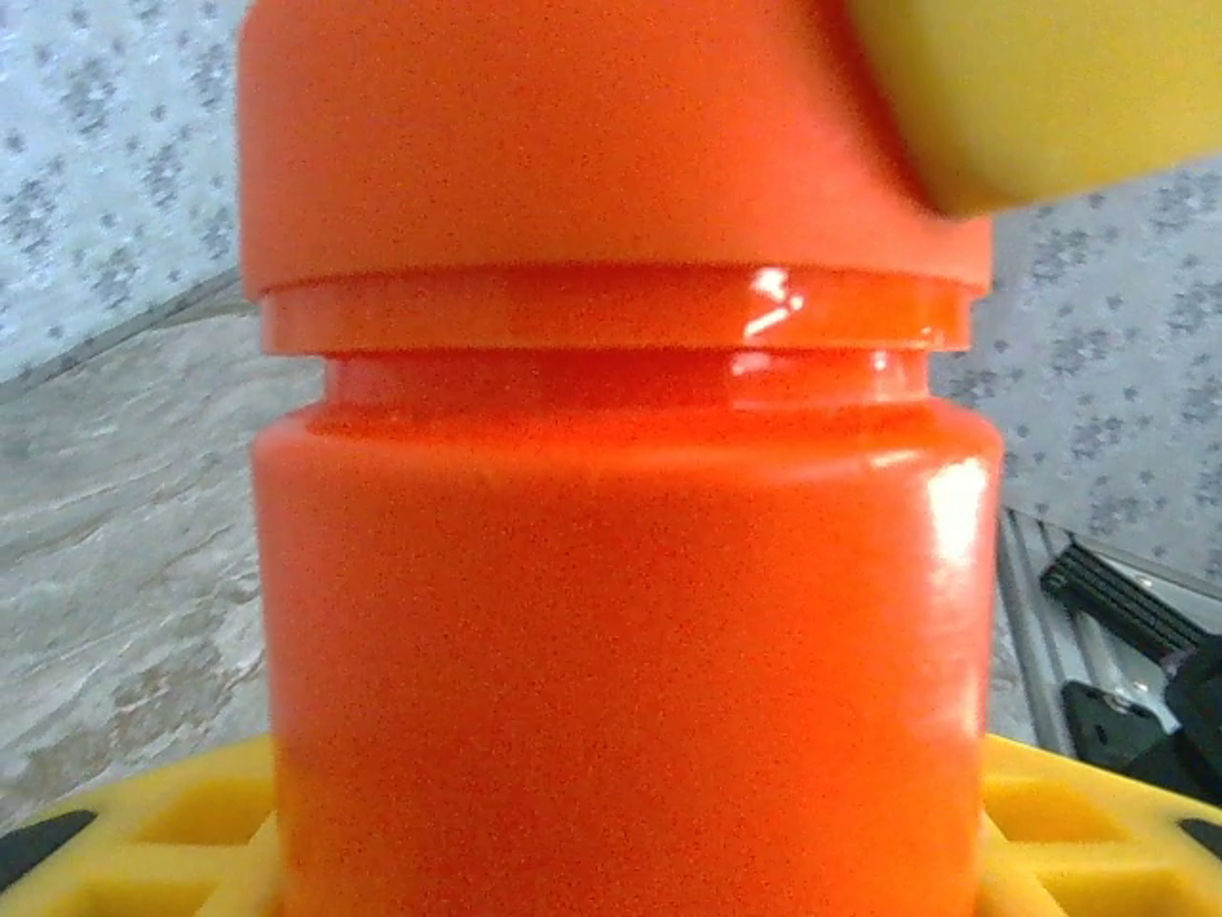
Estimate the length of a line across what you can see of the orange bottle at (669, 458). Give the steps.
Physical span ≈ 5.1 cm
Opposite edges: (254, 458), (997, 458)
Span in the image = 997 - 254 = 743 px
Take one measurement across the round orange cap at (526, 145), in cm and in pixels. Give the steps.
Physical span ≈ 4.2 cm
Opposite edges: (241, 148), (898, 142)
Span in the image = √((898 - 241)² + (148 - 142)²) = 657 px
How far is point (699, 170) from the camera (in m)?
0.040
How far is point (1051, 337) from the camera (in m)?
0.625
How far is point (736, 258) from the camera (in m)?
0.042
